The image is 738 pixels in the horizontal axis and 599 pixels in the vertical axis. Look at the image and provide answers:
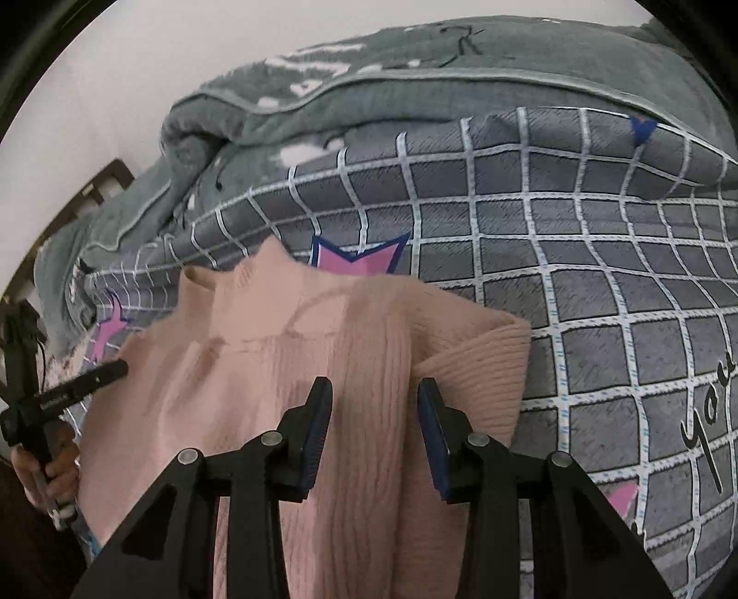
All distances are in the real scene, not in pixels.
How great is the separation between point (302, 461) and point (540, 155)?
0.672ft

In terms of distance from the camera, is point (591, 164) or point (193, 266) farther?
point (193, 266)

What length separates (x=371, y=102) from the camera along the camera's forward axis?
172 mm

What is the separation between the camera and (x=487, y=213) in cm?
18.4

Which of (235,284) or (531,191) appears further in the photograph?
(235,284)

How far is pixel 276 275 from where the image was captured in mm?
202

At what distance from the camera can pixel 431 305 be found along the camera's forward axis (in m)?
0.140

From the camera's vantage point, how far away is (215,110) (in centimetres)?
20.4

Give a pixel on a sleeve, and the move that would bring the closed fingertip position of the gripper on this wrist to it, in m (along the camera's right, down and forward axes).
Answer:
(480, 364), offset (0.043, -0.015, -0.016)

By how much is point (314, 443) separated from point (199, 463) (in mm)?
36

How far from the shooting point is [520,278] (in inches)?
5.91

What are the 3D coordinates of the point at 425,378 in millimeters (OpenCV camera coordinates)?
(20, 25, 109)

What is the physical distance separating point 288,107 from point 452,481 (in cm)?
29.5

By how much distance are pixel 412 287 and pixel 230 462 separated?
0.120 meters

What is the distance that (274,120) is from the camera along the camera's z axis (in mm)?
210

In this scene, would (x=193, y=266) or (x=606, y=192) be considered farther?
(x=193, y=266)

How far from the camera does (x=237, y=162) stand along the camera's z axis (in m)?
0.231

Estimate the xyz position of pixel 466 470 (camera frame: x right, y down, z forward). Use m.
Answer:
(0.025, 0.042, 0.066)
